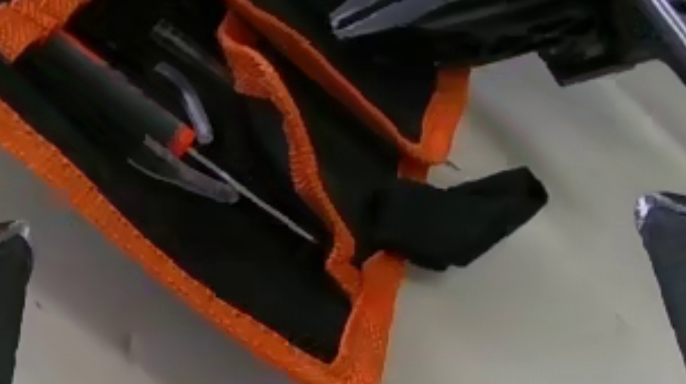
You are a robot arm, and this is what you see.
Please work out how wide the black strap located at (441,230) is. Answer in cm.
Answer:
1.9 cm
